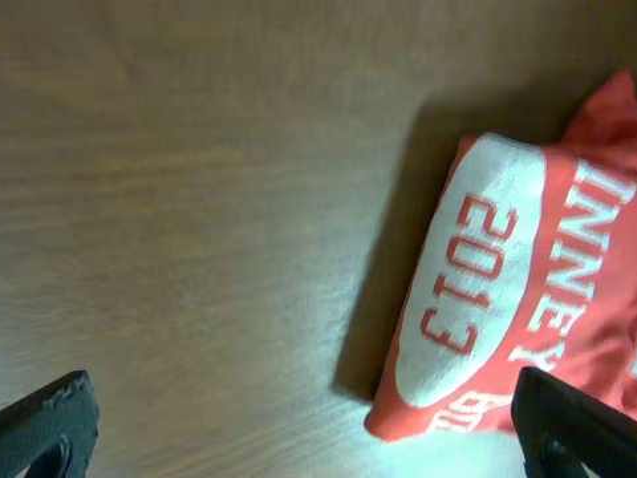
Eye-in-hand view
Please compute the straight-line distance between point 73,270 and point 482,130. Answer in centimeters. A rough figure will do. Around 22 centimeters
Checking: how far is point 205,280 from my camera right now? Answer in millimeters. Around 208 millimeters
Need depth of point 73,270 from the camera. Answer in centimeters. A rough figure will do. Around 19 centimeters
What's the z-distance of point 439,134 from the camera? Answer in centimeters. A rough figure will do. Around 23 centimeters
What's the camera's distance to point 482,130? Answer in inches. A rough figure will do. Around 9 inches
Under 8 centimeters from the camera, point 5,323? Nope
